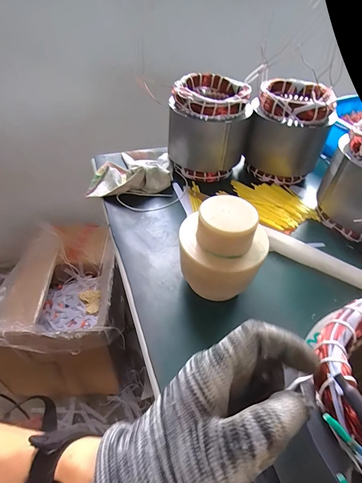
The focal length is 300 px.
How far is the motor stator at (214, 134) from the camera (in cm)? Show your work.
Edges: (208, 72), (208, 182)
True size ≈ 22.4 cm
Size in pixels = 182 − 72 = 110 px
Depth = focal length × true size / size in pixels = 300 × 22.4 / 110 = 61.1 cm
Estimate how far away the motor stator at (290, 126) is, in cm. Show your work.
Edges: (287, 78), (287, 186)
True size ≈ 22.1 cm
Size in pixels = 186 − 78 = 108 px
Depth = focal length × true size / size in pixels = 300 × 22.1 / 108 = 61.4 cm
